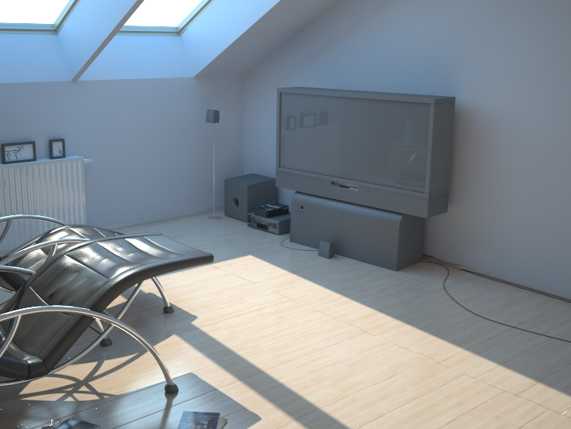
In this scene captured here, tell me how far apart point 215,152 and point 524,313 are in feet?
12.6

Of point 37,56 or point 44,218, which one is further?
point 37,56

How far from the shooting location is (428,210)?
5.55 meters

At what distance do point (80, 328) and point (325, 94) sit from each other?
3.45 metres

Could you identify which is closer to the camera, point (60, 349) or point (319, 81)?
point (60, 349)

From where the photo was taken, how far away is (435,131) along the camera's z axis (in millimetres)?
5419

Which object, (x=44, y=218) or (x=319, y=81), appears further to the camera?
(x=319, y=81)

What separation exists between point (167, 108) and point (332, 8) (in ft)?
6.41

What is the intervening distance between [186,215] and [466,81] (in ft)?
11.0

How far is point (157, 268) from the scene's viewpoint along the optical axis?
141 inches

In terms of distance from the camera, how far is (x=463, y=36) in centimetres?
553

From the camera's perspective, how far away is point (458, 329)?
466 centimetres

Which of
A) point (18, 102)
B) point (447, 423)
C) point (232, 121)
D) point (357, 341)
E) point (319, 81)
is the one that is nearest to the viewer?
point (447, 423)

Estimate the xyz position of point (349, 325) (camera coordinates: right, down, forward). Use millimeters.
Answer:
(428, 748, 4679)

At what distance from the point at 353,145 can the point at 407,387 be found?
2.61 meters

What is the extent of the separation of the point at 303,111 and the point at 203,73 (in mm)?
1490

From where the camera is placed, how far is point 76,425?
333 centimetres

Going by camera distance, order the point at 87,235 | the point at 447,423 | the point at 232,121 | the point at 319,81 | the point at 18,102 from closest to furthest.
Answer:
1. the point at 447,423
2. the point at 87,235
3. the point at 18,102
4. the point at 319,81
5. the point at 232,121

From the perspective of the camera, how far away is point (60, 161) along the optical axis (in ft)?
20.5

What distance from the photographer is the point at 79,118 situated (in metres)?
6.43

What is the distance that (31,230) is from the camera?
6.20 meters

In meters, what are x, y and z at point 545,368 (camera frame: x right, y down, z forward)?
(1.52, 0.90, 4.13)

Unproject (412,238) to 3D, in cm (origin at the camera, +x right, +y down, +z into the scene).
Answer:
(107, 21, 590)
